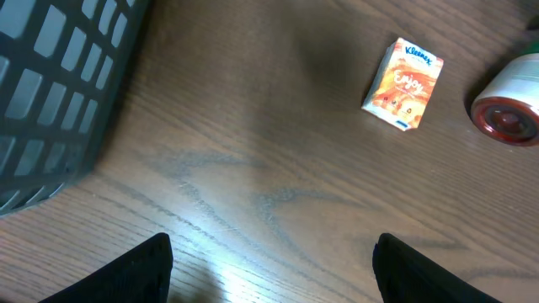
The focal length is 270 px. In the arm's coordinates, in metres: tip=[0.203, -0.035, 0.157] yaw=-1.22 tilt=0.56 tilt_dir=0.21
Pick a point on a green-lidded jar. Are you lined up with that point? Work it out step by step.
Green-lidded jar: at (506, 104)
Going straight down, the gripper lands at: (254, 203)
Gap right in the picture ≈ 0.218 m
Gap up in the picture ≈ 0.092 m
Picture right, in the arm's axes = (cos(yaw), sin(yaw)) = (cos(-1.22), sin(-1.22)) = (0.344, -0.939)
Picture up, in the arm's axes = (-sin(yaw), cos(yaw)) = (0.939, 0.344)
Move = gap right × picture right + gap up × picture up = 0.218 × (0.344, -0.939) + 0.092 × (0.939, 0.344) = (0.161, -0.173) m
Target = tip + move = (0.203, -0.035) + (0.161, -0.173) = (0.364, -0.208) m
Distance to move = √(0.161² + (-0.173)²) = 0.236 m
Lined up (within 0.02 m)? 0.236 ≥ 0.02, so no
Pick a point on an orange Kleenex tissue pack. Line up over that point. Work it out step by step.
Orange Kleenex tissue pack: at (410, 66)
Going straight down, the gripper lands at: (254, 203)
Gap right in the picture ≈ 0.141 m
Gap up in the picture ≈ 0.129 m
Picture right, in the arm's axes = (cos(yaw), sin(yaw)) = (cos(-1.22), sin(-1.22)) = (0.344, -0.939)
Picture up, in the arm's axes = (-sin(yaw), cos(yaw)) = (0.939, 0.344)
Move = gap right × picture right + gap up × picture up = 0.141 × (0.344, -0.939) + 0.129 × (0.939, 0.344) = (0.170, -0.088) m
Target = tip + move = (0.203, -0.035) + (0.170, -0.088) = (0.373, -0.123) m
Distance to move = √(0.170² + (-0.088)²) = 0.191 m
Lined up before moving (within 0.02 m)? 0.191 ≥ 0.02, so no
